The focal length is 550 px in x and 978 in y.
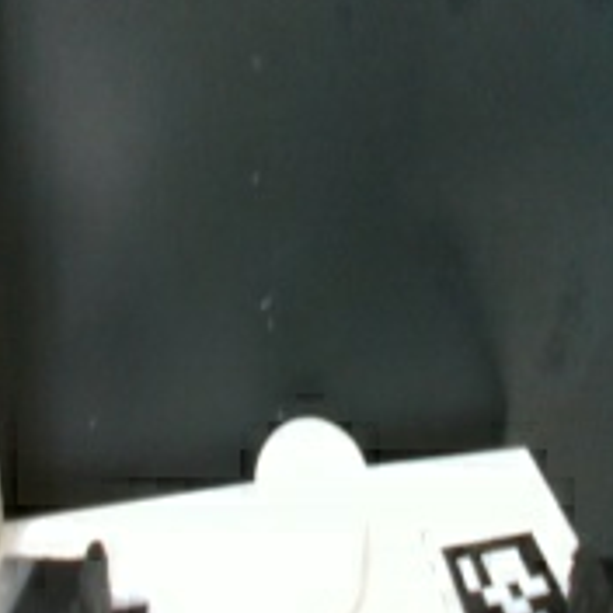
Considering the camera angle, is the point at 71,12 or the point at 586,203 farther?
the point at 586,203

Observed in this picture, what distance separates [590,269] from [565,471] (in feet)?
0.101

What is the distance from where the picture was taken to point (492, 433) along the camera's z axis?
131 mm

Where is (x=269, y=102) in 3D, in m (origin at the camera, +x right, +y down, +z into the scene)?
(-0.007, -0.021, 0.102)

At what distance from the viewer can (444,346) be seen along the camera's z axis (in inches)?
4.83

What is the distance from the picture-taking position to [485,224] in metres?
0.118

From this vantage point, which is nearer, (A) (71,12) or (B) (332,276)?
(A) (71,12)

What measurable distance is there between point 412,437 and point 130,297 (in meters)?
0.064

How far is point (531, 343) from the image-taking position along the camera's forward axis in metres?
0.127

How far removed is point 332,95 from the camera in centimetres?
10.4

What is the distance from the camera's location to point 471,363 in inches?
4.93

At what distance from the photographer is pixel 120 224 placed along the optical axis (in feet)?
0.334

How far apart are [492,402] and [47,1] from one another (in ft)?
0.337

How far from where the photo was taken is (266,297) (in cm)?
11.1

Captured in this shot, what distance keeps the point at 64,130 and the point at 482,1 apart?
0.257 ft

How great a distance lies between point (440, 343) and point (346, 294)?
0.077ft

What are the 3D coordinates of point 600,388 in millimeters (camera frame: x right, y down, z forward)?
(71, 11, 134)

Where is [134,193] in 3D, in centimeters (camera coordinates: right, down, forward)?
(-3.2, -1.2, 10.1)

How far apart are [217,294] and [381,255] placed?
3.4 cm

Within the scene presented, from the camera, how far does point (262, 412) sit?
117mm
